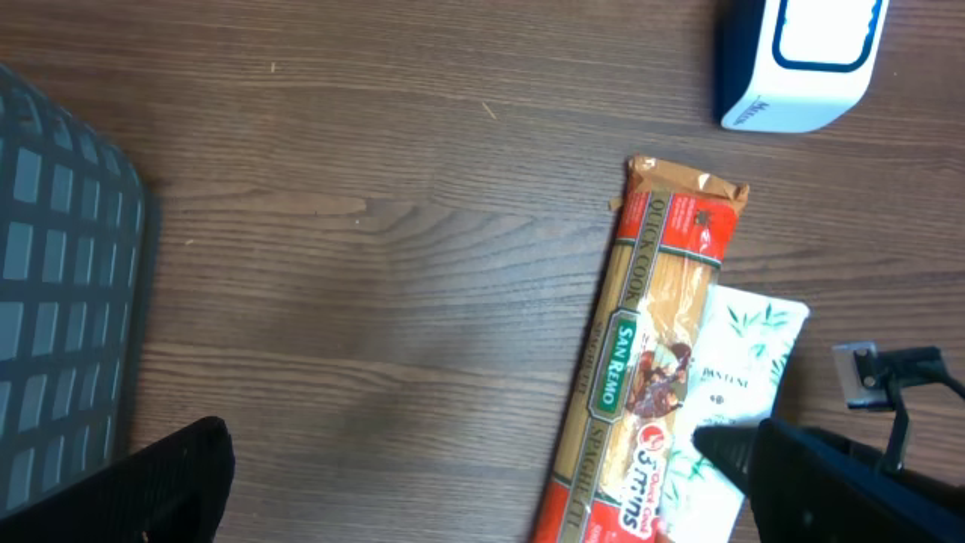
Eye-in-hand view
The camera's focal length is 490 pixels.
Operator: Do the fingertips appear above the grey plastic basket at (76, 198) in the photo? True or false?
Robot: False.
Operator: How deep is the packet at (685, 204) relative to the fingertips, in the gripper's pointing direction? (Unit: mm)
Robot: 274
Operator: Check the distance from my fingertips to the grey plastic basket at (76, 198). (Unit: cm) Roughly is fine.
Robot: 30
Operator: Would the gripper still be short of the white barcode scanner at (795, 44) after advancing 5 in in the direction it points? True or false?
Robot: True.
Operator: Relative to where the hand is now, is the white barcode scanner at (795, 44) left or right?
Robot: right
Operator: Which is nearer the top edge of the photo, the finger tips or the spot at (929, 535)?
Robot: The finger tips.
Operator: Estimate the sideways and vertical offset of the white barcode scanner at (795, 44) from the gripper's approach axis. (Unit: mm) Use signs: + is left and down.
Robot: (-221, -67)
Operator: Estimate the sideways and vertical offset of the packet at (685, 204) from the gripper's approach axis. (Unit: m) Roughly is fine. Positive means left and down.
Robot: (-0.15, 0.04)
